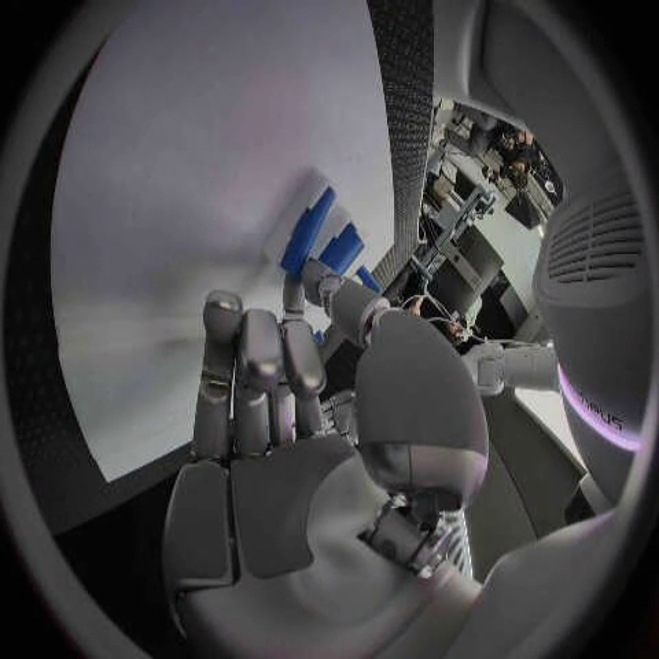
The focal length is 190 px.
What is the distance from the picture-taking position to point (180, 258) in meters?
0.069

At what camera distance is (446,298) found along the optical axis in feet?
3.408

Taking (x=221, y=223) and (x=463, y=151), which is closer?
(x=221, y=223)

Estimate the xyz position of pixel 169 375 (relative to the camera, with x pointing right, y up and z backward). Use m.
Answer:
(-0.119, -0.029, -0.110)

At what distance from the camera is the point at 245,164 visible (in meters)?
0.064

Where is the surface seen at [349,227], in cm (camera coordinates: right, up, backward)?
(1.9, 6.2, -13.3)

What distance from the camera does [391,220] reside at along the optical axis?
0.794ft

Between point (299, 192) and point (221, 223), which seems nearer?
point (221, 223)

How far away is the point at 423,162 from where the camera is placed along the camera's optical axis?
7.84 inches

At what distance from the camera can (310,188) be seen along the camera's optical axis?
102 millimetres

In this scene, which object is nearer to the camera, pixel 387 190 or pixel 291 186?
pixel 291 186

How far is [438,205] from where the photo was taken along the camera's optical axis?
98.1 cm

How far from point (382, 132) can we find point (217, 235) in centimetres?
12.6

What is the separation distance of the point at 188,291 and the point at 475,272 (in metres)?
1.365

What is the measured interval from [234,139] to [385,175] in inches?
5.63

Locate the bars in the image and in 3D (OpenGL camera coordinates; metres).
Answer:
[313,232], at (-0.007, 0.047, -0.108)

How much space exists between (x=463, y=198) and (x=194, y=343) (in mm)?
1675

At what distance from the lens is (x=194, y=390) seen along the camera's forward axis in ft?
0.499
